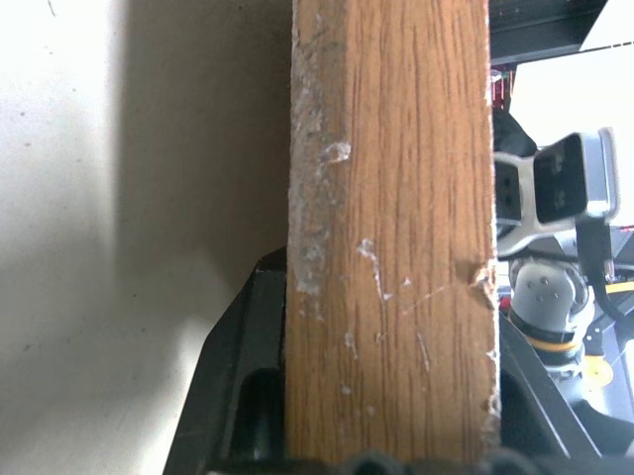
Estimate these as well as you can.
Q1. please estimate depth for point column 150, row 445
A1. around 94 mm

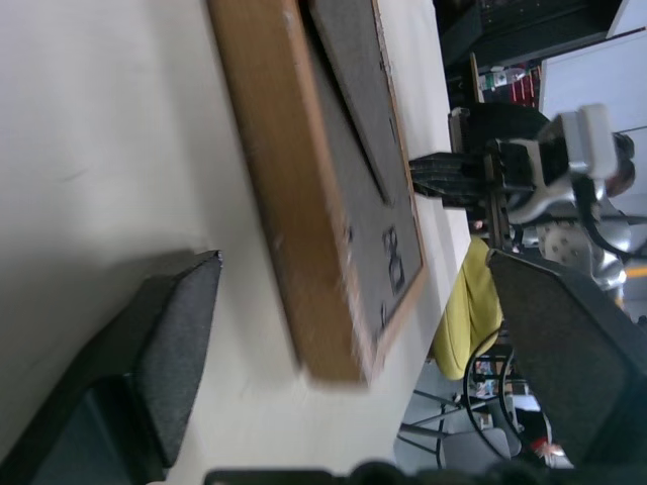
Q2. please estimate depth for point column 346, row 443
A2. around 158 mm

